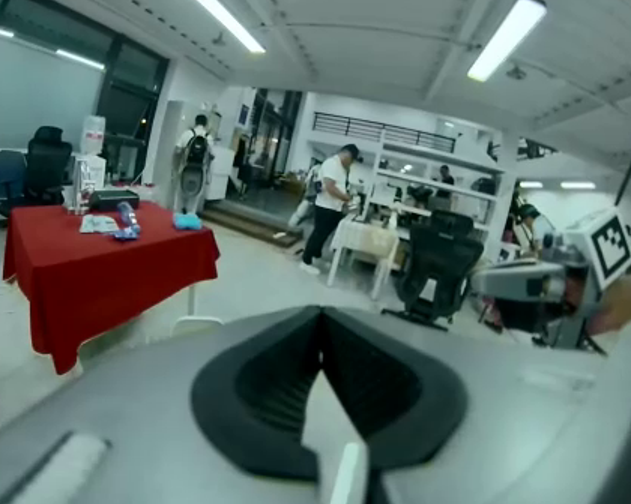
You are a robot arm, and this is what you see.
Input: delta depth point (152, 81) vs point (131, 245) (metres)?
Output: Roughly 1.82 m farther from the camera.
Input: What's the length of the vector from point (185, 98) to point (430, 125) (metres)?
Output: That's roughly 5.41 m.
Input: What depth would a depth sensor at the camera report for point (430, 125) (metres)?
Output: About 4.55 m from the camera.
Input: what is distance of point (455, 38) to the camera
[metres]
Output: About 1.28 m.
Input: Can you measure point (425, 269) to point (455, 38) (metres)?
Output: Roughly 2.14 m.
Input: In the actual world, point (131, 245) is how far from point (152, 81) (metres)?
Output: It comes to 3.81 m.
Input: For this image, determine the depth of point (425, 269). [metres]
Output: 1.62 m or so.
